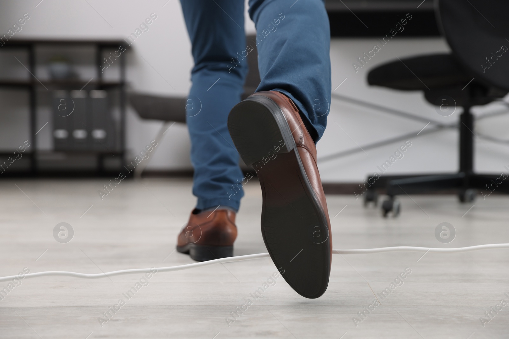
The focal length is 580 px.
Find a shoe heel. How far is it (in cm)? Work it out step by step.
Position in the image: (259, 129)
Edges: (240, 101), (276, 155)
Size in the image = √((276 - 240)² + (155 - 101)²) = 65 px
True size ≈ 8.0 cm
Distance = focal length × true size / size in the image = 580 × 8.0 / 65 = 71.4 cm
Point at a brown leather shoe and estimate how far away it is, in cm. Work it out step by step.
Position in the image: (286, 188)
Edges: (258, 92), (317, 297)
Size in the image = √((317 - 258)² + (297 - 92)²) = 213 px
True size ≈ 26.3 cm
Distance = focal length × true size / size in the image = 580 × 26.3 / 213 = 71.6 cm
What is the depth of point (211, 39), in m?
0.98
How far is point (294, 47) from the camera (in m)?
0.77
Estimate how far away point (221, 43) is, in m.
0.98
